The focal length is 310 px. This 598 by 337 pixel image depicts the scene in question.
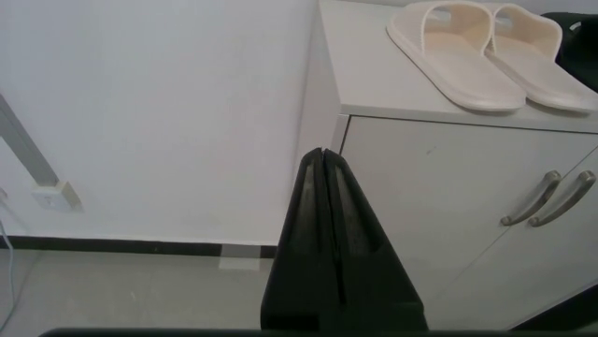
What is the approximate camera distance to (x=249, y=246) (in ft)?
3.109

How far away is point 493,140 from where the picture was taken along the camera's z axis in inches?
11.57

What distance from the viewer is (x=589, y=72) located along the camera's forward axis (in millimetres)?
329

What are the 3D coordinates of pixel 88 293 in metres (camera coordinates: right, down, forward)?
(-0.590, 0.341, 0.859)

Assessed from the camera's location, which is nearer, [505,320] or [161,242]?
[505,320]

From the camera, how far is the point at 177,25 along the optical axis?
500 mm

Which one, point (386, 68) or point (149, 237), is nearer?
point (386, 68)

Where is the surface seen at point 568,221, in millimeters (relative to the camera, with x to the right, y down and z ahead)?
(379, 66, 412)

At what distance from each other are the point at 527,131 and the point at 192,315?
2.927 ft

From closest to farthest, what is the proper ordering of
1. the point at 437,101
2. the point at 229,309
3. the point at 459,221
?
the point at 437,101 < the point at 459,221 < the point at 229,309

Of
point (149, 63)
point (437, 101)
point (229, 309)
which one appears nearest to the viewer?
point (437, 101)

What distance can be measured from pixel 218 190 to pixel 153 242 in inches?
12.60

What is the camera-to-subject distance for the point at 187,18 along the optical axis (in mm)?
494

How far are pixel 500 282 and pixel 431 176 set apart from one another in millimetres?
358

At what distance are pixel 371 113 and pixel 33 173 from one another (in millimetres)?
782

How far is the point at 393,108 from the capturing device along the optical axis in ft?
0.854

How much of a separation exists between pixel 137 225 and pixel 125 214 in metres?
0.052

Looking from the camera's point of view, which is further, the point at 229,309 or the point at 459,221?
the point at 229,309

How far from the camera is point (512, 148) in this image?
303 mm

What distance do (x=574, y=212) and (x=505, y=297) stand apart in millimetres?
264

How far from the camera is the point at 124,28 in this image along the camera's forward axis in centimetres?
49.8

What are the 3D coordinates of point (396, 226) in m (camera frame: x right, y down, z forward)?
(0.129, 0.067, 0.387)

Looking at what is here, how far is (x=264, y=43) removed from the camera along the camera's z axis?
526 mm
